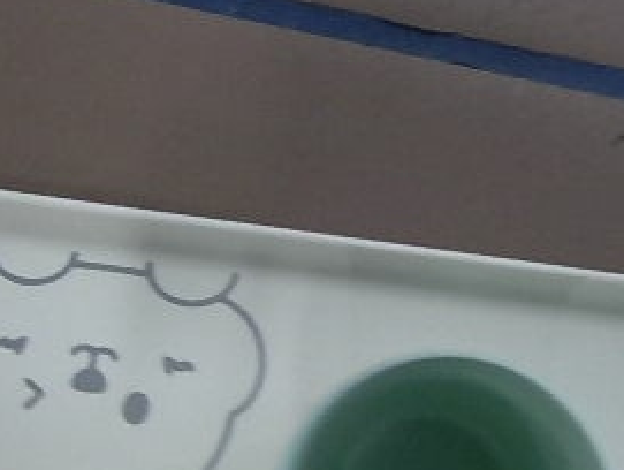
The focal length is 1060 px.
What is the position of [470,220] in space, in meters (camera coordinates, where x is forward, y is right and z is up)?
(0.325, 0.049, 0.005)

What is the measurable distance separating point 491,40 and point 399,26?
0.029 metres

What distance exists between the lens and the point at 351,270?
1.056 feet

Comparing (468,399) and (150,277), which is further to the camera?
(150,277)

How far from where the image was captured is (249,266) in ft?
1.064

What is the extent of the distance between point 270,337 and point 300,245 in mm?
29

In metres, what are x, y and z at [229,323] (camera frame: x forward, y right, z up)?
(0.322, -0.025, -0.027)

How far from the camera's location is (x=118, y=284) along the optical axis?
1.068 feet

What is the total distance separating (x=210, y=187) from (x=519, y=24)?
0.360 ft

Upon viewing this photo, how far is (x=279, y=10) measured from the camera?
33.9cm

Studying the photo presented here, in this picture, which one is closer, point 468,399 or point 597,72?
point 468,399

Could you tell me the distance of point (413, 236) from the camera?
0.325 metres

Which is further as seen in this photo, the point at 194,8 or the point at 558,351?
the point at 194,8

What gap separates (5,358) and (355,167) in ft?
0.396

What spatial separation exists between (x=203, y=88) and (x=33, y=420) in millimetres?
114

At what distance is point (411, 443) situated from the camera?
0.312 m

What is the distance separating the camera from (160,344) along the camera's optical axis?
32.2 cm

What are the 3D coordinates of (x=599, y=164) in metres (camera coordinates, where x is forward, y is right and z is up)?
(0.325, 0.089, 0.022)

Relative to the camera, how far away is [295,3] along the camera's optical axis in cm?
34.0

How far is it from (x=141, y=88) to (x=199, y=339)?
0.081 m

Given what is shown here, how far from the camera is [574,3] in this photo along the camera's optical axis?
1.098 ft
